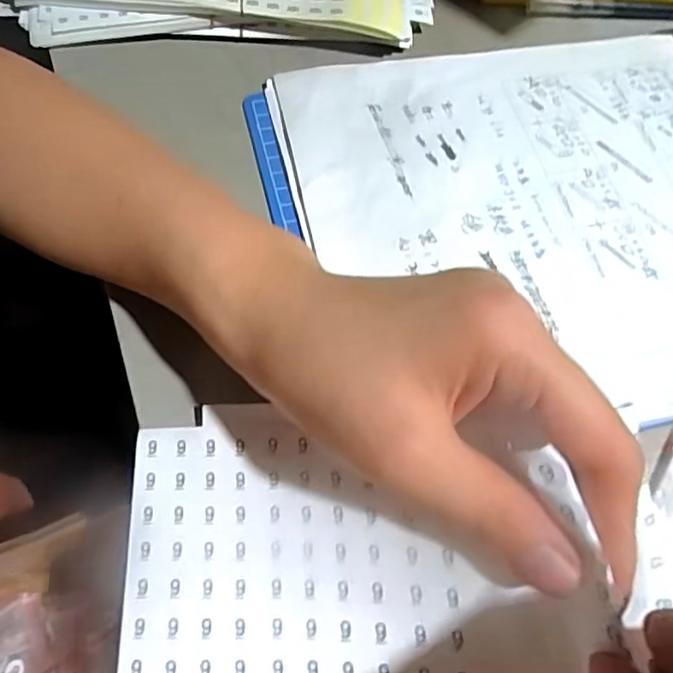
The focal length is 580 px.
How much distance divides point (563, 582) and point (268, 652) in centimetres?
10.2

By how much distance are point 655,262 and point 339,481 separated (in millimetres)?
192

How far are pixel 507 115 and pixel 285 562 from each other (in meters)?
0.25

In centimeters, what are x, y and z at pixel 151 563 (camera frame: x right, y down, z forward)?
(-7.1, 8.2, 23.0)

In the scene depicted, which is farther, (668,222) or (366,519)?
(668,222)

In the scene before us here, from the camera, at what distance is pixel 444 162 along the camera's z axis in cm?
30.8

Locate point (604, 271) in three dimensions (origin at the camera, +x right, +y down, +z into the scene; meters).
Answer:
(0.126, -0.035, 0.299)

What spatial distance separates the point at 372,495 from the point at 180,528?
0.244 ft

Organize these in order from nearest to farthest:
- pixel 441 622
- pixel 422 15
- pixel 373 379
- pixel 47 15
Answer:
pixel 373 379 → pixel 441 622 → pixel 47 15 → pixel 422 15

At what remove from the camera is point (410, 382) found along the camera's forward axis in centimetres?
17.5

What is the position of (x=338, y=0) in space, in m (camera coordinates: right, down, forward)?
(0.001, -0.196, 0.311)

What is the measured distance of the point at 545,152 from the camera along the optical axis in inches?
12.55

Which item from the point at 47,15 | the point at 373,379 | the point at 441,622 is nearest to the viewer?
the point at 373,379

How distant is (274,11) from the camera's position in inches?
11.90

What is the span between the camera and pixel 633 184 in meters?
0.32

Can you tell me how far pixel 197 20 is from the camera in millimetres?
302

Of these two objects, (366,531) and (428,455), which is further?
(366,531)

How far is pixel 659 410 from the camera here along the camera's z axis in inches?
11.04

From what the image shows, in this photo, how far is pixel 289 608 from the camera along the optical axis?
0.754 feet

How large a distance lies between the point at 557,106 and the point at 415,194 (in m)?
0.11

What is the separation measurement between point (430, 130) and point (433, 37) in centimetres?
7.6

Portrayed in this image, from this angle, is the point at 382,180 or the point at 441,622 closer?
the point at 441,622

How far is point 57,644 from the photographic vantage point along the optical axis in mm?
336
